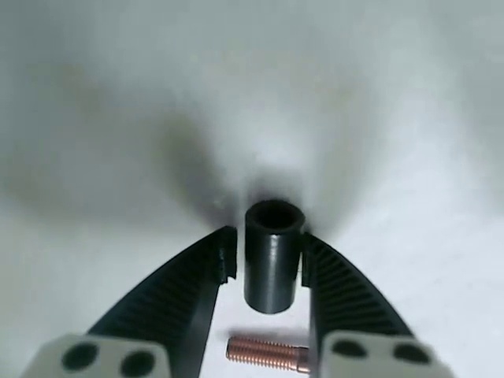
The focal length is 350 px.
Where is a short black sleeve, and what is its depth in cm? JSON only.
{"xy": [273, 276], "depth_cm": 12.7}
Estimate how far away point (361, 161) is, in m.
0.131
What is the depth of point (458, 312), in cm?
17.2
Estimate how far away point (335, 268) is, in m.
0.108
